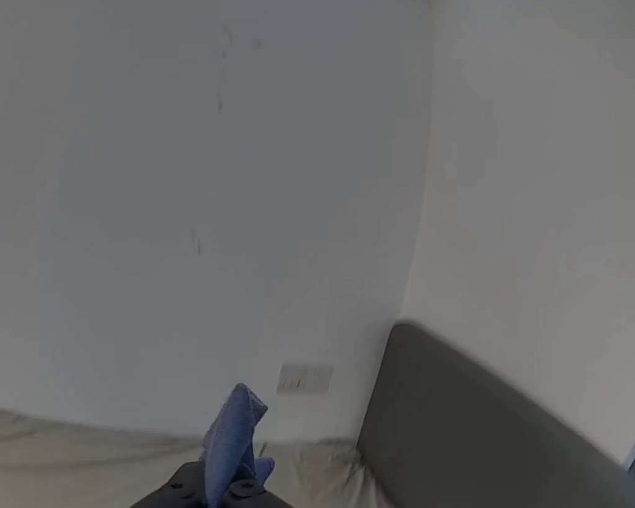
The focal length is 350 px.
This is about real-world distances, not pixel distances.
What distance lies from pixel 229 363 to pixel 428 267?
0.676m

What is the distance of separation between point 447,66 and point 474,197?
1.535 feet

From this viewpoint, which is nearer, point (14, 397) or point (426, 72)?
point (14, 397)

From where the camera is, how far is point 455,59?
1006mm

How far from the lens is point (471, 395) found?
743 mm

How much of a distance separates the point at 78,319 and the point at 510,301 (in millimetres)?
1141

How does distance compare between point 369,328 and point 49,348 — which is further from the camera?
point 369,328

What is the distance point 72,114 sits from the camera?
769 mm

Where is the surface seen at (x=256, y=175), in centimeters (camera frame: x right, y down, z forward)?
(-15.9, -21.8, 95.7)

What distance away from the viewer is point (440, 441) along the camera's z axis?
0.789 meters

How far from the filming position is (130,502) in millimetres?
632

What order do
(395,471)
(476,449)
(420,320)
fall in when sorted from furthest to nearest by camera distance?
(420,320) → (395,471) → (476,449)

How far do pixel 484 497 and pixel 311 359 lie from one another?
2.133 ft

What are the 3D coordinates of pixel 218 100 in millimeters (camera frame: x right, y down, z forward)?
(-245, -431, 901)

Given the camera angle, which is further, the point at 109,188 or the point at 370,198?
the point at 370,198

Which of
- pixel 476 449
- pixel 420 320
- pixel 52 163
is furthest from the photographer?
pixel 420 320

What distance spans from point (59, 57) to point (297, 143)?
0.734 m

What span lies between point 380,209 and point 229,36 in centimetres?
66.7

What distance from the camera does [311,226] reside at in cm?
102.4

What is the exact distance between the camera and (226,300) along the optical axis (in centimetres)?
97.0

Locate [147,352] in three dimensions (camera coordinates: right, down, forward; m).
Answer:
(-0.490, 0.281, 0.911)

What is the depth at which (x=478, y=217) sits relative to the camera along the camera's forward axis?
0.907 meters

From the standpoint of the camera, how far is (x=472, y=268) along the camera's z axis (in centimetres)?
90.4
